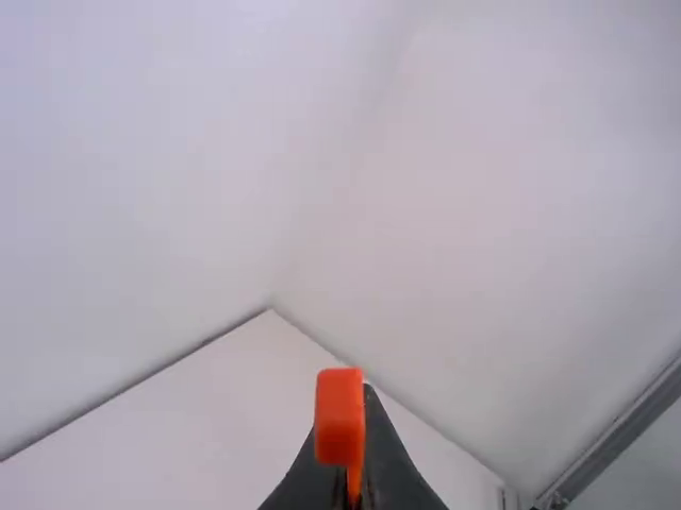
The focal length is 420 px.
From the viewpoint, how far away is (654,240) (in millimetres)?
785

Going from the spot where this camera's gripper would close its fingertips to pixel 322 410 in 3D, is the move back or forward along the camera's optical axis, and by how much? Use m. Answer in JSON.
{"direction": "back", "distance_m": 0.030}

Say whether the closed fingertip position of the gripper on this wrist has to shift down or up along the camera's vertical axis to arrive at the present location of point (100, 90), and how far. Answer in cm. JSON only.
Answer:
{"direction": "up", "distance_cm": 17.6}

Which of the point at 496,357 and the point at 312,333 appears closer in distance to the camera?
the point at 496,357

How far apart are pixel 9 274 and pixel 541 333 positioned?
888mm

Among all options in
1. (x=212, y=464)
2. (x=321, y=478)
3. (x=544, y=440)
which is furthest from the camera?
(x=544, y=440)

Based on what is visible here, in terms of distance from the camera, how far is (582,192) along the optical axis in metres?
0.811

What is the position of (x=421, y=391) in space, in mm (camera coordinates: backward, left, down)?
(-986, -172, 315)

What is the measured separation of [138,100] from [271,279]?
0.622m

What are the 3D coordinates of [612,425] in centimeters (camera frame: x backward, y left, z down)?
(-85.0, -54.3, 34.5)

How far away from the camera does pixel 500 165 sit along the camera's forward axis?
0.854 m

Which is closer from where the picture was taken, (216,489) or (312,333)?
(216,489)

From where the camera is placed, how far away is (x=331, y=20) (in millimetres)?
588

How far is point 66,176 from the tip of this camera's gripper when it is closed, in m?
0.381

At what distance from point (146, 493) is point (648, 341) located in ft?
2.988

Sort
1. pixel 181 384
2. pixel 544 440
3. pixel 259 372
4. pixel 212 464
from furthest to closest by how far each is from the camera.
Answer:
1. pixel 544 440
2. pixel 259 372
3. pixel 181 384
4. pixel 212 464

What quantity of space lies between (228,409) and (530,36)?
89.4cm

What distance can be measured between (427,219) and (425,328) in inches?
9.96

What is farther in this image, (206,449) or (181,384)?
(181,384)

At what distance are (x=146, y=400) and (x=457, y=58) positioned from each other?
85.5 centimetres

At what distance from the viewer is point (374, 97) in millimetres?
881

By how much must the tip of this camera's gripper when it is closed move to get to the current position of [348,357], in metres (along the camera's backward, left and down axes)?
(-0.941, 0.004, 0.211)

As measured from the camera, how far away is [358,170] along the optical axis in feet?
3.130

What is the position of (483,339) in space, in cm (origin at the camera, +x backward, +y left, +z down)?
(-92.1, -29.7, 17.9)

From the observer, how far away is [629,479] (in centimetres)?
85.0

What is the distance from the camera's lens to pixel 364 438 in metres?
0.065

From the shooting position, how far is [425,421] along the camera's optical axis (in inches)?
39.04
